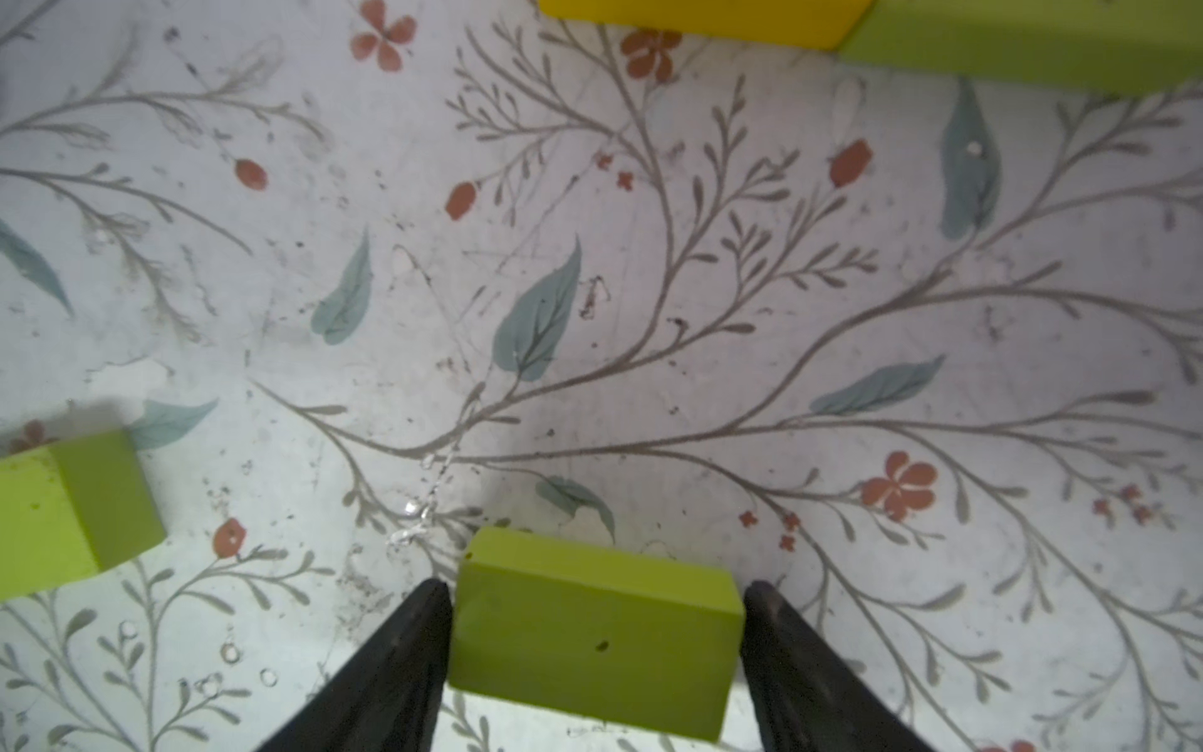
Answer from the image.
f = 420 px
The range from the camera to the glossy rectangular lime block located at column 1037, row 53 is 75 millimeters.
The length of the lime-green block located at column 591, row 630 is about 54 millimeters.
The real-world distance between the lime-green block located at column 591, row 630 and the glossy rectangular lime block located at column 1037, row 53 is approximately 127 millimeters.
